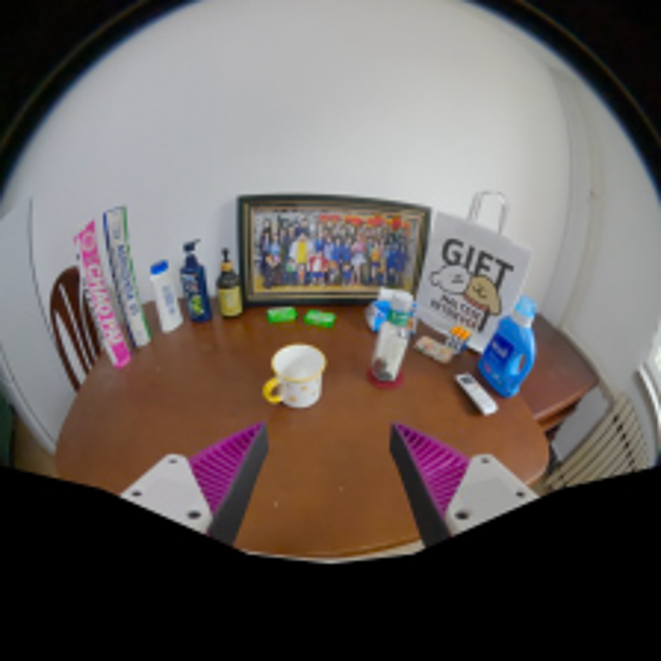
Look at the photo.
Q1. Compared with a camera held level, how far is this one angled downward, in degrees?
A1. Approximately 35 degrees.

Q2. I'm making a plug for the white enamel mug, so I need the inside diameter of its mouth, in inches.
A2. Approximately 3.4 inches.

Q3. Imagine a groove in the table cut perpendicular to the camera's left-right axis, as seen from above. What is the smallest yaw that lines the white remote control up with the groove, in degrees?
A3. Approximately 16 degrees.

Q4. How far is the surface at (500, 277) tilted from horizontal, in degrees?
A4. Approximately 88 degrees.

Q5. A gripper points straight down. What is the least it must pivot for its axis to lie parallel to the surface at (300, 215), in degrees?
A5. Approximately 11 degrees.

